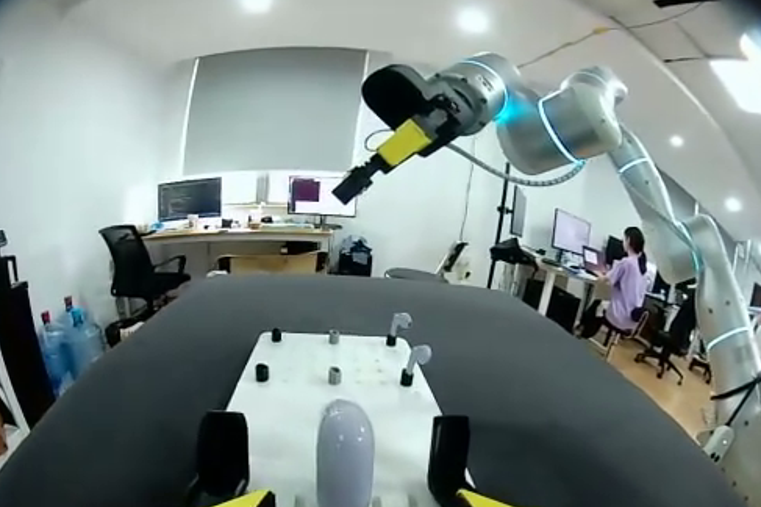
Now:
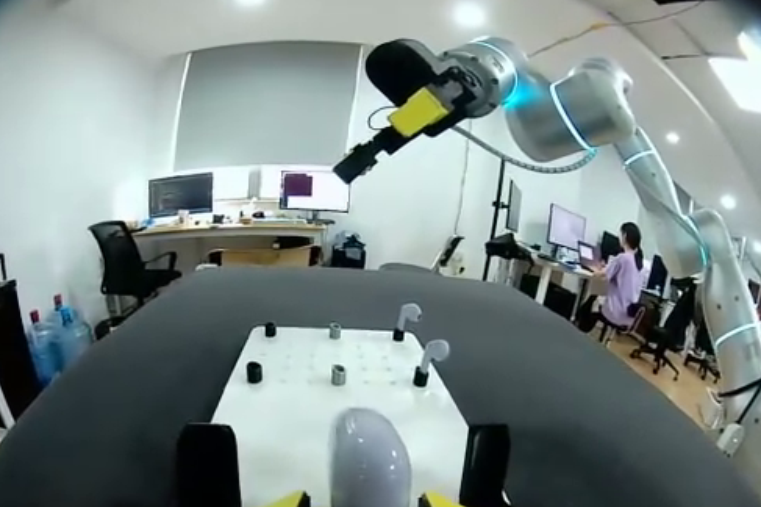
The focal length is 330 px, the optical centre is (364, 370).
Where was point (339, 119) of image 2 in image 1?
[345, 125]
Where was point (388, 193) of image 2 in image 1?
[394, 198]
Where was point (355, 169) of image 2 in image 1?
[353, 190]
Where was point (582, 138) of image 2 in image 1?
[568, 152]
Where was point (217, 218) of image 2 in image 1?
[226, 222]
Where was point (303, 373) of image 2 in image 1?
[304, 373]
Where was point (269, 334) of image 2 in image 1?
[275, 339]
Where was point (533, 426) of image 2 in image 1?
[508, 422]
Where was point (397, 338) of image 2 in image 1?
[390, 343]
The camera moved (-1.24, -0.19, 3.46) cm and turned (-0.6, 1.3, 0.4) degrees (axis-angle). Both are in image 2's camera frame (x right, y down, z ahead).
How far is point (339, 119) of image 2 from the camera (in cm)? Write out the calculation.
In image 1: (345, 125)
Lens distortion: too large to triangulate
Depth by eye ≈ 212.7 cm
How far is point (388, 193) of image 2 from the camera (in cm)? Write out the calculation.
In image 1: (394, 198)
Lens distortion: too large to triangulate
Depth by eye ≈ 248.4 cm
